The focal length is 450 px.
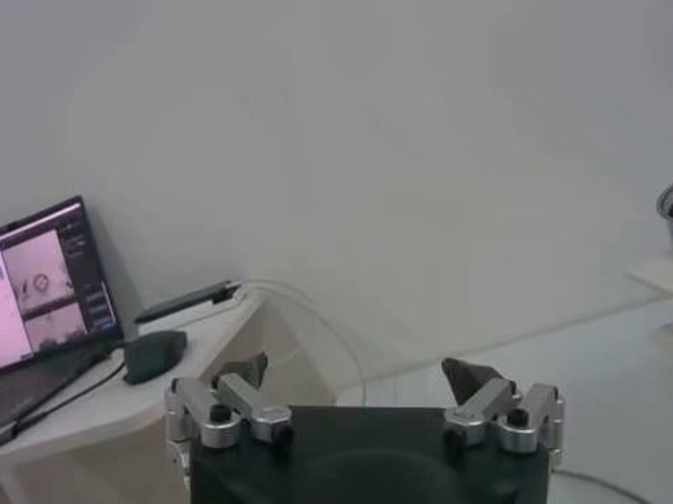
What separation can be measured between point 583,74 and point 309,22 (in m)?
0.388

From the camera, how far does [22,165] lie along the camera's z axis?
79.2 centimetres

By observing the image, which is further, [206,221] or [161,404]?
[206,221]

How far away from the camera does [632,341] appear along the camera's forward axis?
1.892ft

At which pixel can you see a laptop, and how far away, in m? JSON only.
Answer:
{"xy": [17, 289], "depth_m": 0.802}

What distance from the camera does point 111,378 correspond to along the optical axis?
0.558m

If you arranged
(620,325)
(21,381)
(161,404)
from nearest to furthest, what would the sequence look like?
1. (161,404)
2. (620,325)
3. (21,381)

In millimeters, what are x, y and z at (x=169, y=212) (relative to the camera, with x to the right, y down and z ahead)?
(-281, -65, 761)

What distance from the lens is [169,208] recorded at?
2.490 ft

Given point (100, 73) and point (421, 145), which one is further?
point (100, 73)

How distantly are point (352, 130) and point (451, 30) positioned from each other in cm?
19.1

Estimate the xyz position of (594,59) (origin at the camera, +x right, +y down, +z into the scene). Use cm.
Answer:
(34.5, -25.7, 60.4)

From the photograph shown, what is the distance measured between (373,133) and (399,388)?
0.389m

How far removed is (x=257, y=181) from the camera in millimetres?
721

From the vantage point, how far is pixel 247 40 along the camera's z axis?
67.9 centimetres

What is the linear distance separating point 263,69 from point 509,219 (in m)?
0.429

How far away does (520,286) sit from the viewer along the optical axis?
680 mm

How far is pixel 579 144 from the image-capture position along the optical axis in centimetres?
62.8
